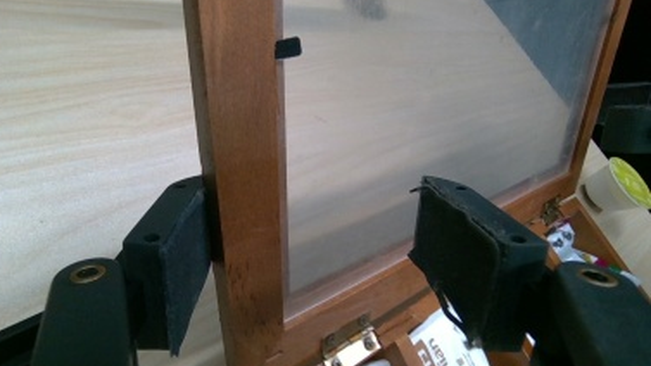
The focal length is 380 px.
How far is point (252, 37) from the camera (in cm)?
7.6
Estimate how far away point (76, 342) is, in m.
0.052
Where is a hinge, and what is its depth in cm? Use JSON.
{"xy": [353, 344], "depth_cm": 13.5}
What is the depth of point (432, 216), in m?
0.093
